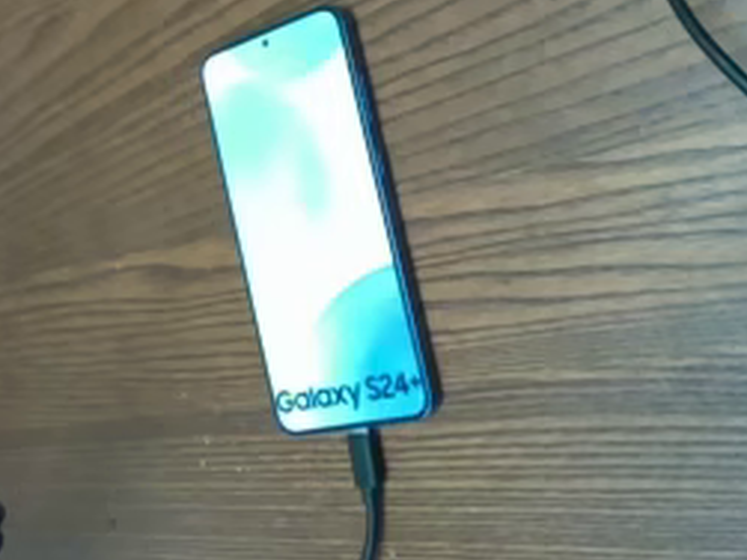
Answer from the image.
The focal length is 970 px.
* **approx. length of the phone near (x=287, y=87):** 15.6 centimeters
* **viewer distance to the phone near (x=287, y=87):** 37.8 centimeters
